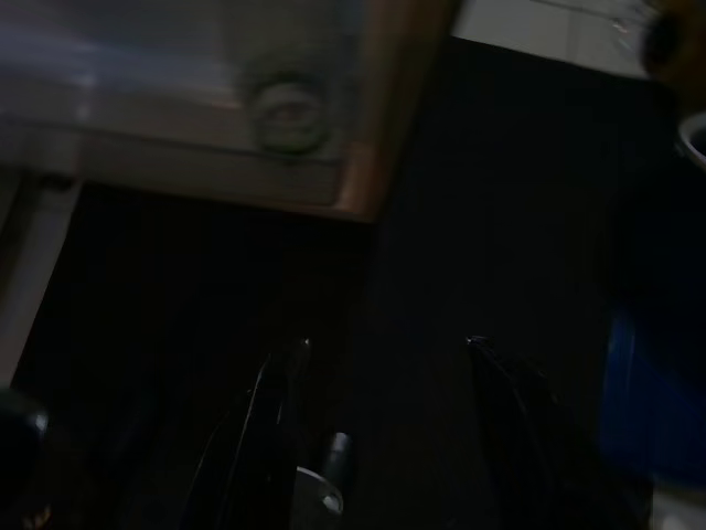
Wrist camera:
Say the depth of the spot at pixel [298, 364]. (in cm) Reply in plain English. From the viewpoint of this photo, the spot at pixel [298, 364] is 9.5 cm away.
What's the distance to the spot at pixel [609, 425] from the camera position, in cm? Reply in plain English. Looking through the camera, the spot at pixel [609, 425] is about 54.6 cm away.
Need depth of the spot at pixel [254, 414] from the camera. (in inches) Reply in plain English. The spot at pixel [254, 414] sits 3.0 in from the camera.
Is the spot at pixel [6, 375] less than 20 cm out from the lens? no
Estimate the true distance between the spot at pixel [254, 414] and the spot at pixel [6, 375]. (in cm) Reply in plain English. Measured point to point, the spot at pixel [254, 414] and the spot at pixel [6, 375] are 65.8 cm apart.
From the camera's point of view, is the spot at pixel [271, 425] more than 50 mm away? yes
